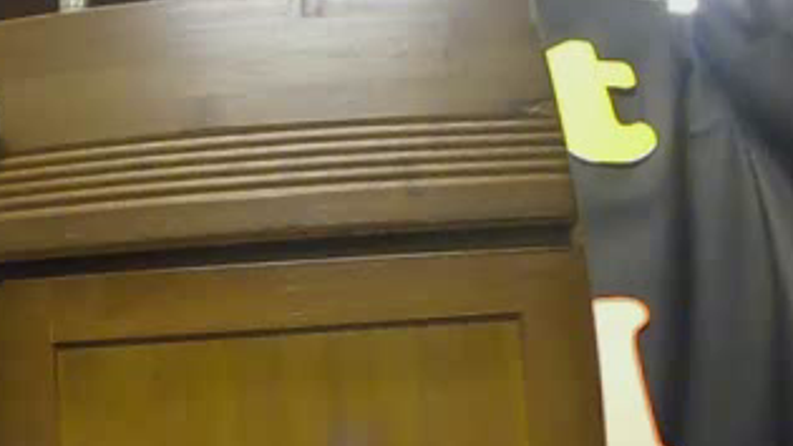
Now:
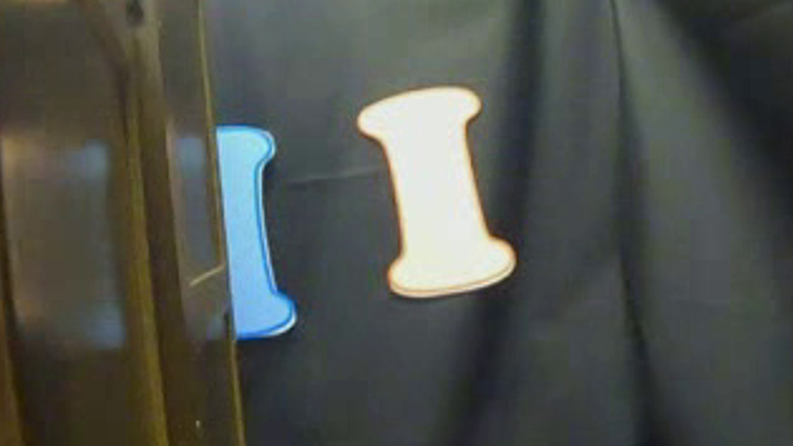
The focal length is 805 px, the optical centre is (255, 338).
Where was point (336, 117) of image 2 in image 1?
hidden
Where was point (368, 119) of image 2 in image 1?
hidden
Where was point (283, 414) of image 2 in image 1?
out of view
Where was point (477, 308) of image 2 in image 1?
out of view
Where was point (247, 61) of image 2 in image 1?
hidden
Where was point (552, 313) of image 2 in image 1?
out of view
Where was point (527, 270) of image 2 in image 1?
out of view
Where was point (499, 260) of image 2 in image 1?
out of view
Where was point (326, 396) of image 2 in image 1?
out of view
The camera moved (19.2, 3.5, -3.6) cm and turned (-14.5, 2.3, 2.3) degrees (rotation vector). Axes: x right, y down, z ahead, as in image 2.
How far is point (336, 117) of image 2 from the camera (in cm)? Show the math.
In image 1: hidden, so can't triangulate
Depth by eye ≈ 111.7 cm
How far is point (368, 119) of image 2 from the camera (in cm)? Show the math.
In image 1: hidden, so can't triangulate
Depth by eye ≈ 111.5 cm
